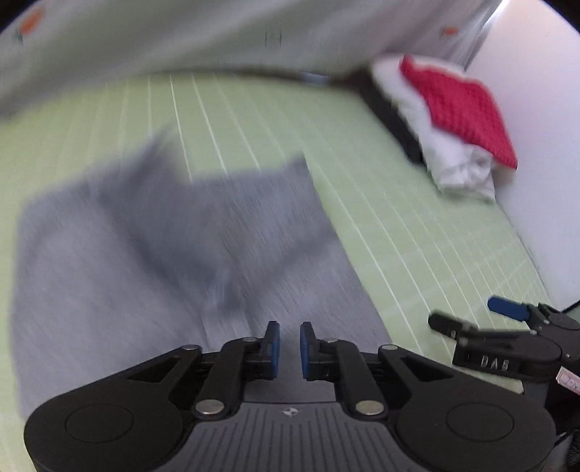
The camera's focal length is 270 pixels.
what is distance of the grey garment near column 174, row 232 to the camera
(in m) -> 0.205
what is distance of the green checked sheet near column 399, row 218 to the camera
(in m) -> 0.316
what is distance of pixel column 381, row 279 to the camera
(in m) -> 0.254
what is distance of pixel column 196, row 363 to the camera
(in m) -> 0.084
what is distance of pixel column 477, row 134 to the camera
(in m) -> 0.343
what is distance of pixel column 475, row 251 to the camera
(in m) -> 0.344
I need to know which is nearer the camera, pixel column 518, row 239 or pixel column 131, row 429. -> pixel column 131, row 429
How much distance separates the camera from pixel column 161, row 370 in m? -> 0.079
